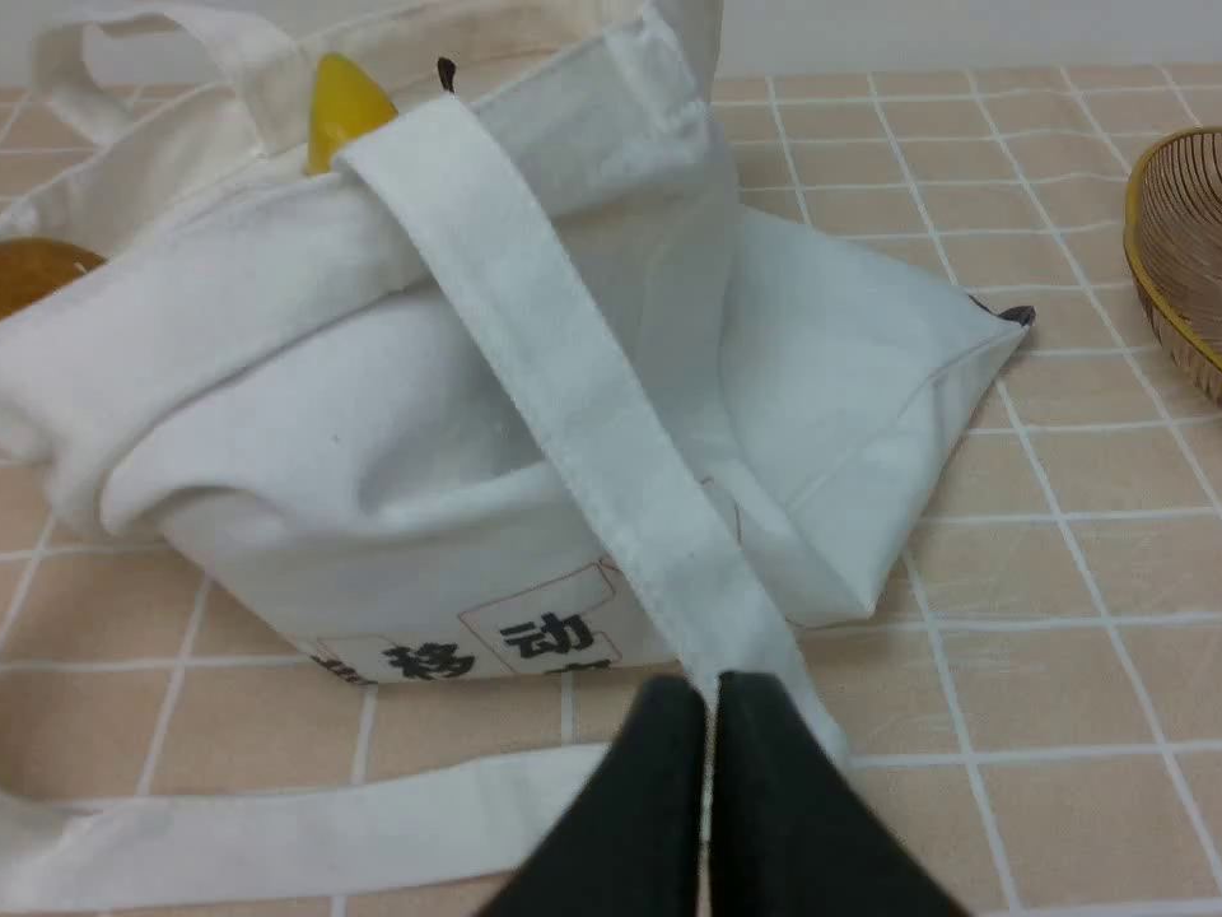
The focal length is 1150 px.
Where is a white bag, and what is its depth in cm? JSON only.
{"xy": [432, 473], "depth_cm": 21.1}
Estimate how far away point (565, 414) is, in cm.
19.0
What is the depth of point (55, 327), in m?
0.20
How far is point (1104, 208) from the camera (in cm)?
44.0
